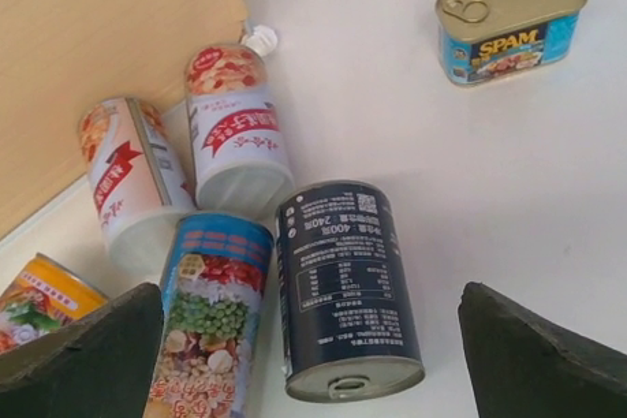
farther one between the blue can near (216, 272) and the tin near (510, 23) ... The tin
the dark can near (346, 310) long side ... 0.122 m
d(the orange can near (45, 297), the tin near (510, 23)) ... 0.353 m
